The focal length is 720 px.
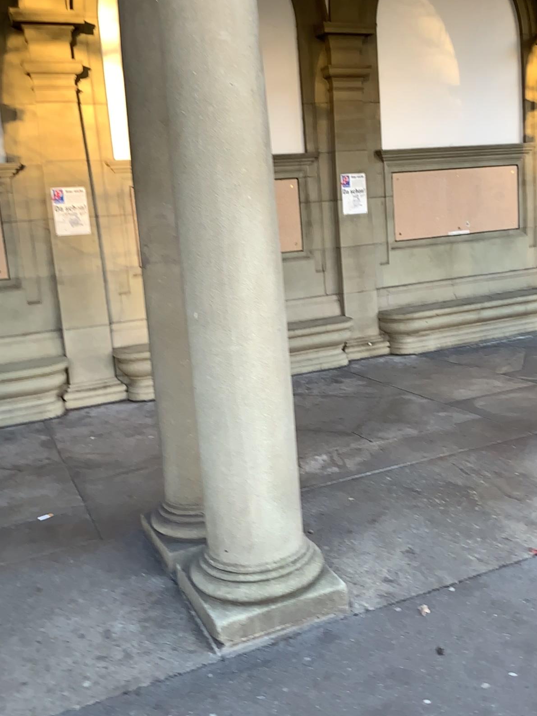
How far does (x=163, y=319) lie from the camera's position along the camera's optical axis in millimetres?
3371

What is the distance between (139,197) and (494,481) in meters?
2.53

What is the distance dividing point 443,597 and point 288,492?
31.2 inches

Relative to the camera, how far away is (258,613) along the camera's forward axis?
2.88 metres

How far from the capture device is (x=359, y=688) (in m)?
2.53

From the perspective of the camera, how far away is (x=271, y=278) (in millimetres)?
2811

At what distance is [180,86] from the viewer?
2.60 meters

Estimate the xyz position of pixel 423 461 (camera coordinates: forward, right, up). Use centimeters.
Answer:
(456, 98, -65)

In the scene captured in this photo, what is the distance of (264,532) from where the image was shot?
293 centimetres

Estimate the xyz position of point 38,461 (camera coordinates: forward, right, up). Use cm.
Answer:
(502, -159, -71)

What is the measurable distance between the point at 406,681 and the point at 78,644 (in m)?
1.30

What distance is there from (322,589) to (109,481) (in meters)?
2.04

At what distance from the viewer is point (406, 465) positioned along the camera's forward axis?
4528mm

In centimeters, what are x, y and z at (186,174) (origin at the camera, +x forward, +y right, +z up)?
(267, -31, 69)

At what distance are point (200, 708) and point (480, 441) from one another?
2907mm

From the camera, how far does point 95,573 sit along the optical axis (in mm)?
3479

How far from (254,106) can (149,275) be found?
1074mm

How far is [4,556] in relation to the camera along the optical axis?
12.3 feet
